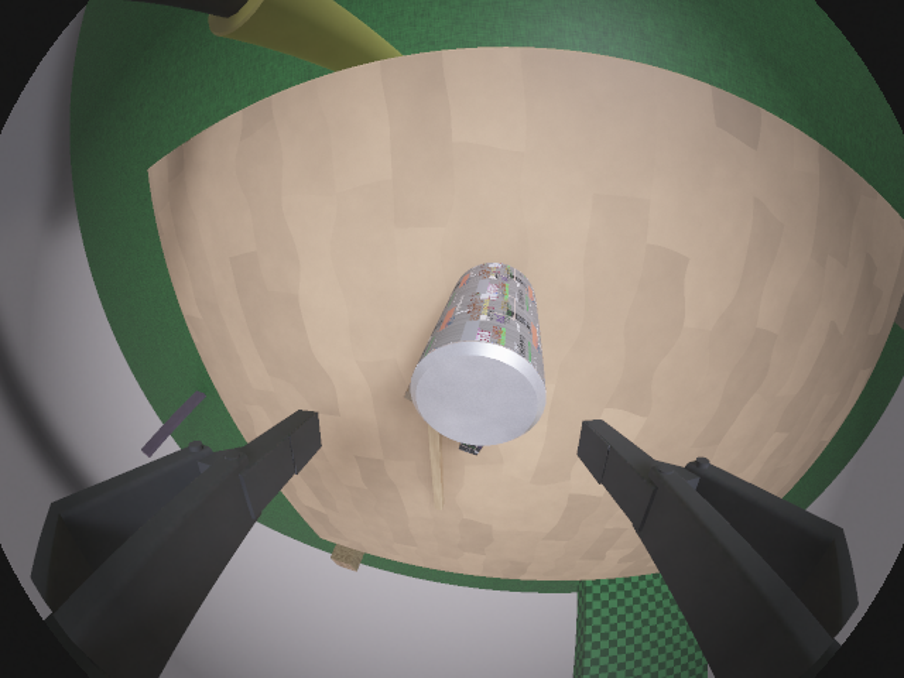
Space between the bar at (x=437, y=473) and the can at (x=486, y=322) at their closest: 9.8 centimeters
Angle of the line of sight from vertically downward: 33 deg
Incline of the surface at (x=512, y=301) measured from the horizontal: 90 deg
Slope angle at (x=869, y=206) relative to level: 0 deg
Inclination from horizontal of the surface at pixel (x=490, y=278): 90 deg
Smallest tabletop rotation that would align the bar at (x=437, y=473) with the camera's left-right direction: 90 deg
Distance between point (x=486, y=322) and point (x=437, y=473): 28.4 centimeters
